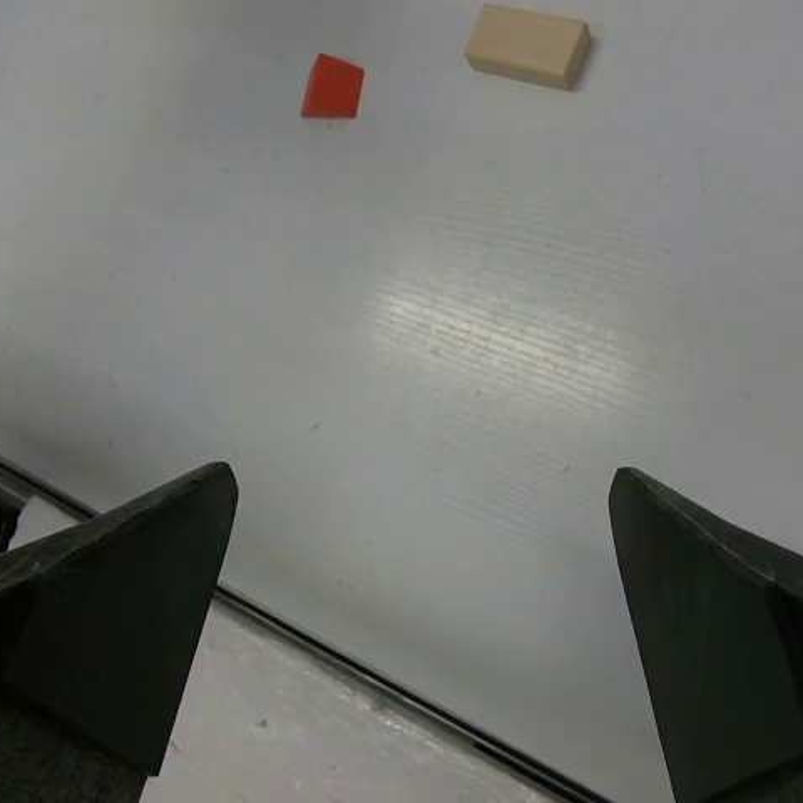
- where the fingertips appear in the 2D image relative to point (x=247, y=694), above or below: Above
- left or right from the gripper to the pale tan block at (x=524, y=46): Right
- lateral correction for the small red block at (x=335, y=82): Left
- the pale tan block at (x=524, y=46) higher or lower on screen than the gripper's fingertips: Higher
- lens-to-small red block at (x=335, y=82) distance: 380 mm
